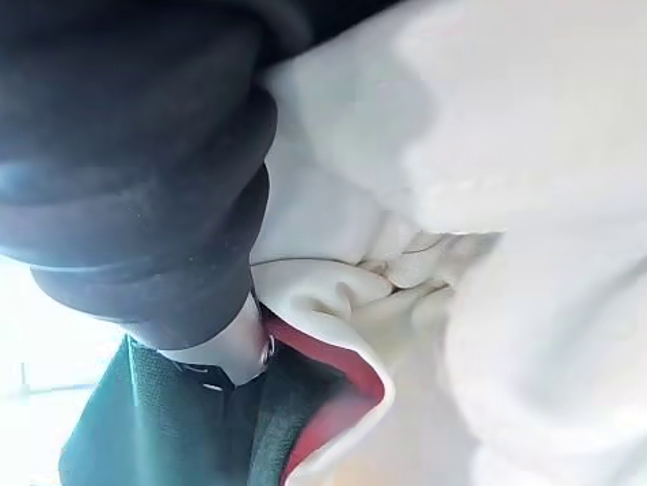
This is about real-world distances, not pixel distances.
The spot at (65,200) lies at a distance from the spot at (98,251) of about 1.1 centimetres.
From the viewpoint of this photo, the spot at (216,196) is 6.9 centimetres away.
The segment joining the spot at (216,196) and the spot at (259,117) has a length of 1.6 centimetres.
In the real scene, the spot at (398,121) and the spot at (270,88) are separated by 2.3 centimetres, point to point.
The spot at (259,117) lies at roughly 7.1 centimetres from the camera.
